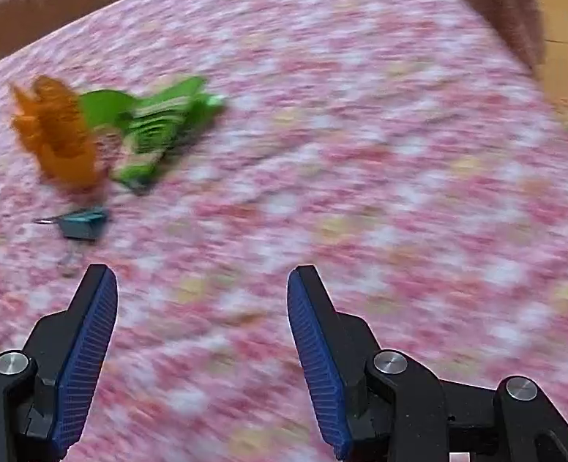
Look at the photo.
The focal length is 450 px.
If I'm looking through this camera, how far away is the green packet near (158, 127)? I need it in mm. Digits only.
217
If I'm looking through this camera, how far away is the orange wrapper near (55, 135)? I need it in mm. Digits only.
185
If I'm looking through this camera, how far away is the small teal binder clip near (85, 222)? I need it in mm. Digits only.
198
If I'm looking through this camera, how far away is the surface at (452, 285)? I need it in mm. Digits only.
156
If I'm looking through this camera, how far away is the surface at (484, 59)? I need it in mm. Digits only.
200
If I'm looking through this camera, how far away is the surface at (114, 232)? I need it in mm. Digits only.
202
